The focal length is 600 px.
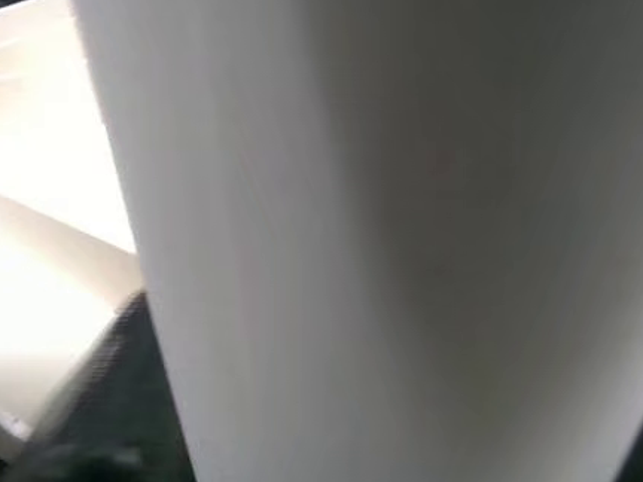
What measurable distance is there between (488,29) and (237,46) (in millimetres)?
20

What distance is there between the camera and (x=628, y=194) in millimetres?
51

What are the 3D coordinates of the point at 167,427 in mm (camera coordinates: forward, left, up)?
(61, 15, -18)

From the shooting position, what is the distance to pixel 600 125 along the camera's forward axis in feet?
0.155

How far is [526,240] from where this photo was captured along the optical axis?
51mm

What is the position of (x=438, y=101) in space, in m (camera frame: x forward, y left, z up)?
(0.046, -0.009, 0.011)

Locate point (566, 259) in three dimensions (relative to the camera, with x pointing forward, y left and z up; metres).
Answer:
(0.053, -0.021, -0.002)

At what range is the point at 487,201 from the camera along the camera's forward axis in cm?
4.9

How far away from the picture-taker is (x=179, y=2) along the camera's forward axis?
0.049 metres

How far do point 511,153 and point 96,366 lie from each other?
0.153 ft

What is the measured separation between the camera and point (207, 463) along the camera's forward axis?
0.064m

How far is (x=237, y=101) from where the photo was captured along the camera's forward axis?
1.98 inches

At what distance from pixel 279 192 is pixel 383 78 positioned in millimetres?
14

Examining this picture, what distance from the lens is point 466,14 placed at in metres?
0.043

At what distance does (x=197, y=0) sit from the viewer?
4.8cm
